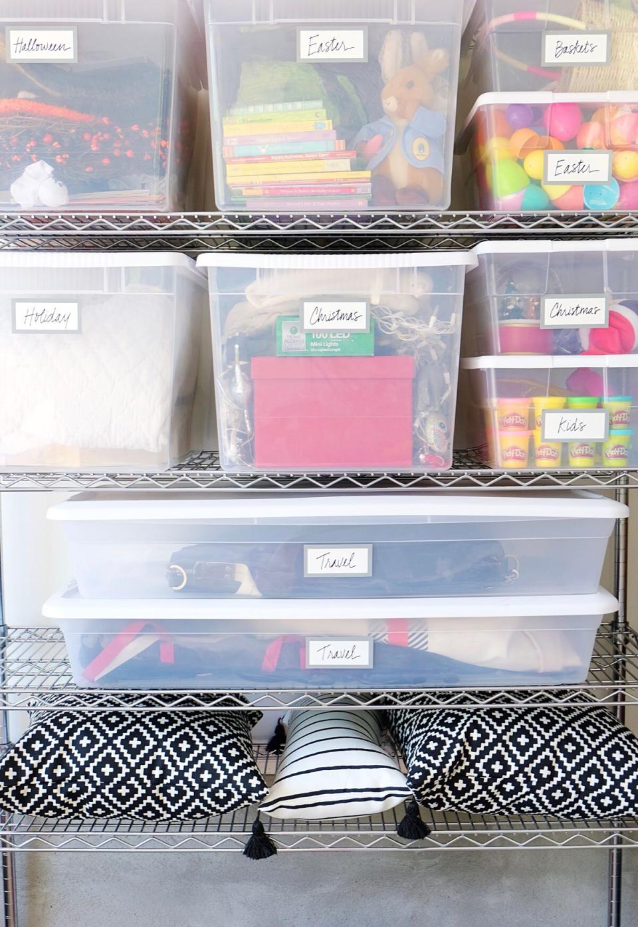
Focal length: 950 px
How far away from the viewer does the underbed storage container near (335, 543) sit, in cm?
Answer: 150.0
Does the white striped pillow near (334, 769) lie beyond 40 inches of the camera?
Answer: Yes.
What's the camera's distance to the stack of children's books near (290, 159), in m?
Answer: 1.399
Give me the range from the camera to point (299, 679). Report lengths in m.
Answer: 1.541
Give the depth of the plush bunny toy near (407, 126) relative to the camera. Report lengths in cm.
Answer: 139.9
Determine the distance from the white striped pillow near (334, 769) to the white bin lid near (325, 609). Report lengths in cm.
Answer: 26.2
